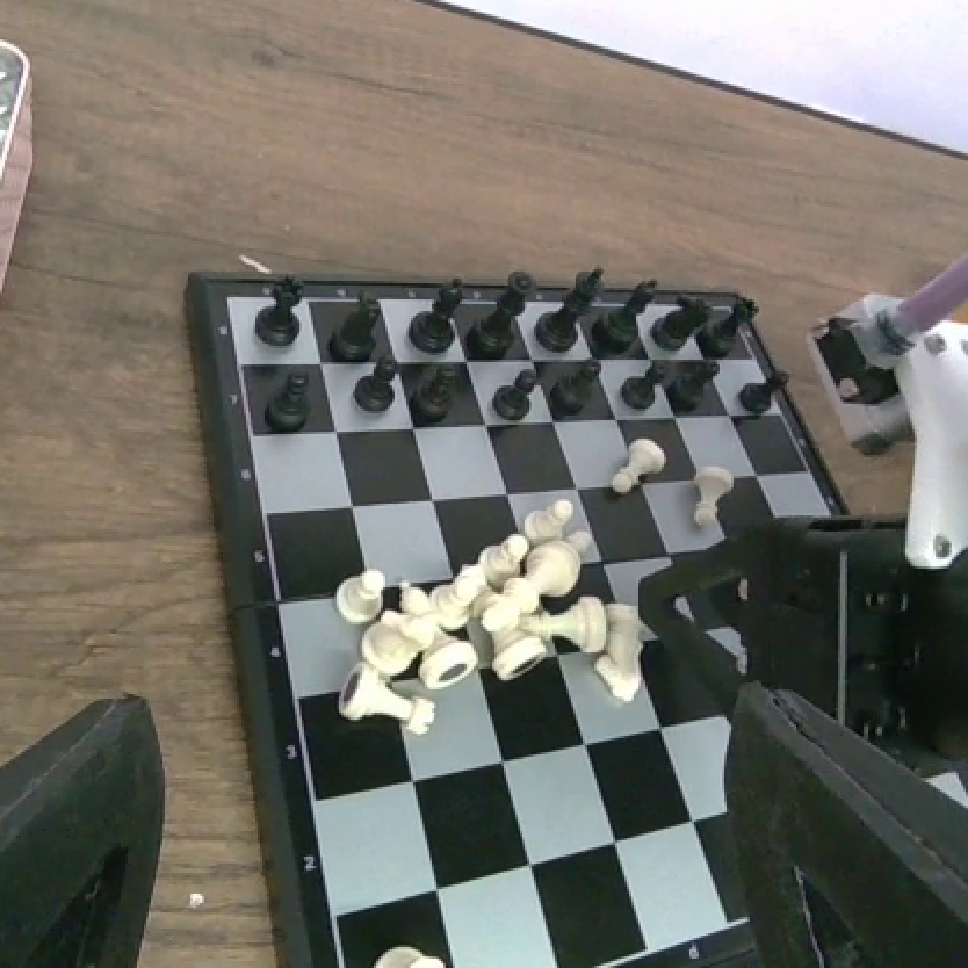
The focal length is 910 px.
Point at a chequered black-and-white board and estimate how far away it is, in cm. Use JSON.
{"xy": [548, 829], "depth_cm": 29.1}
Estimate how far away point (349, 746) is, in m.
0.285
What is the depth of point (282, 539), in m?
0.315
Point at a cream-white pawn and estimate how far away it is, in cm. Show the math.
Location: (646, 458)
Edges: (613, 490), (657, 446)
Span in pixels = sqrt((657 - 613)^2 + (490 - 446)^2) = 62 px
Actual span: about 2.6 cm
Depth = focal length * actual span / span in pixels = 910 * 2.6 / 62 = 38.2 cm
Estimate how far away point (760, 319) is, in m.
0.496
